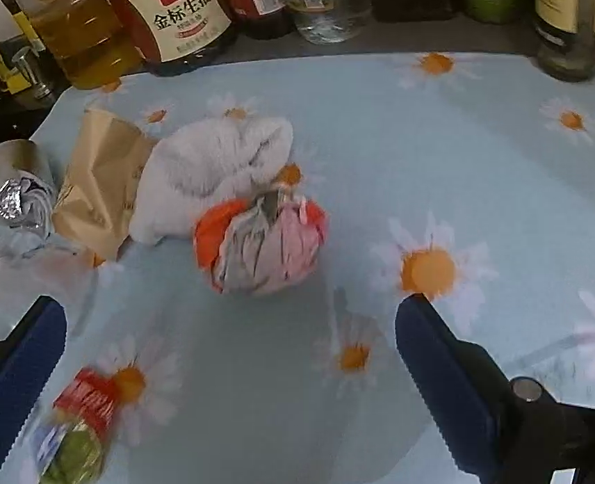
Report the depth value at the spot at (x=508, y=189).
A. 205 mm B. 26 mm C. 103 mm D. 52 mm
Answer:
A.
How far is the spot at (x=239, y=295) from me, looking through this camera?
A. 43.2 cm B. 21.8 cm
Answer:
B.
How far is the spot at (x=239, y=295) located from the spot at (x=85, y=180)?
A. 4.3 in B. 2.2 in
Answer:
A.
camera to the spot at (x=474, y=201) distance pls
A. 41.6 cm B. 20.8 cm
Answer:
B.
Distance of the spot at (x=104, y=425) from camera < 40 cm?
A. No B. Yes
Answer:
B.
